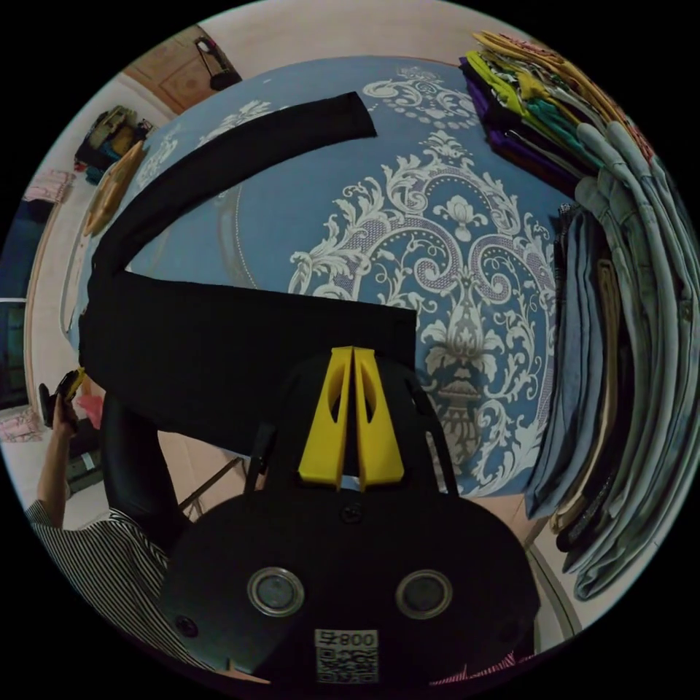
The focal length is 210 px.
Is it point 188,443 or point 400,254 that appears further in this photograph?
point 188,443

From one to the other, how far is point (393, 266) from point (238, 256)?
21.1 centimetres

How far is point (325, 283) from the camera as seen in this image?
0.746ft

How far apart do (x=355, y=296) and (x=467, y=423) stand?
19.6 cm

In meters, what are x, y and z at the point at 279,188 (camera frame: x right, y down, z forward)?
(-0.100, -0.245, 0.231)

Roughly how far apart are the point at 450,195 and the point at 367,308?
0.194 m

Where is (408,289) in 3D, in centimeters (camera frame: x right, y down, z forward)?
(6.7, -7.4, 21.4)

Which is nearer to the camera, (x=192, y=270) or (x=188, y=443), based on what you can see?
(x=192, y=270)

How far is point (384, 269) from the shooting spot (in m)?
0.217

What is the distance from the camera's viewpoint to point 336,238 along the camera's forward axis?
0.732ft

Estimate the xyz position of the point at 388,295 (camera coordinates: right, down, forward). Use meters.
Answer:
(0.044, -0.067, 0.218)

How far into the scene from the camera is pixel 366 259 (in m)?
0.219

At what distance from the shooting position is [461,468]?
210 mm

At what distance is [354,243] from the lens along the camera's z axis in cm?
22.0

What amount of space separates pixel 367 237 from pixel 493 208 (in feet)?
0.593

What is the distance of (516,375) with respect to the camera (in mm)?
199

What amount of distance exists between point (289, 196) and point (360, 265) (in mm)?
154

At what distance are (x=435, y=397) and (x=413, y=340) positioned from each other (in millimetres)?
67

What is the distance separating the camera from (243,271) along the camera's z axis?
243 millimetres

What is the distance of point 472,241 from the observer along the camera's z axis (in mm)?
199
